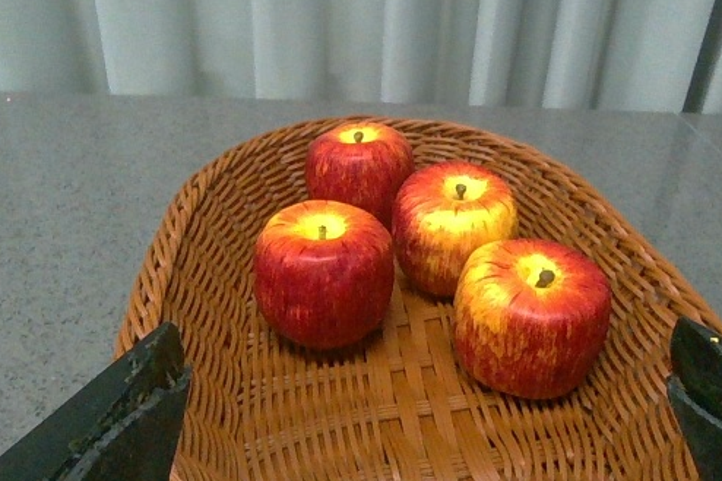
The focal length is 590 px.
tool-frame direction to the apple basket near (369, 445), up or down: Down.
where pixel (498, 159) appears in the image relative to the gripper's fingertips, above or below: Above.
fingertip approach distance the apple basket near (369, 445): 9 cm.
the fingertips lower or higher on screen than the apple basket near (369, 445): Higher.
